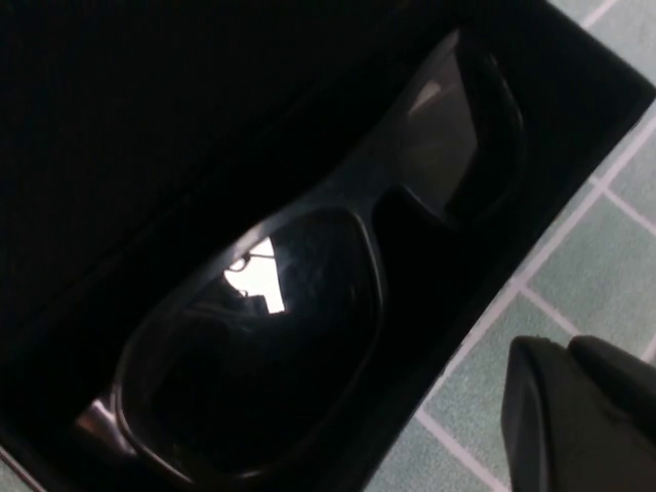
Q: Taking the surface at column 576, row 465 as the closer one, how much farther is the surface at column 503, row 410? Tell me briefly.
A: Close to 1.8 inches.
Q: Kindly provide the distance between the surface at column 576, row 465 and the surface at column 503, row 410. Tell me briefly.
A: 1.8 inches or so.
Q: Quick one: depth of the surface at column 582, row 294? Answer in a sentence.
A: It's about 6.2 inches away.
Q: For this image, determine the depth of the surface at column 571, row 426. Tell me briefly.
A: Looks like 3.2 inches.
Q: Is the surface at column 569, row 305 nearer the camera than the surface at column 455, row 449, or is it the reverse? Answer in a sentence.
A: The surface at column 455, row 449 is in front.
Q: Depth estimate for the surface at column 524, row 329, please. Tell me briefly.
A: Looks like 5.9 inches.
Q: Report the point-to-point distance between the surface at column 524, row 329 and the surface at column 582, row 294. Tell me briefly.
A: Looks like 0.8 inches.
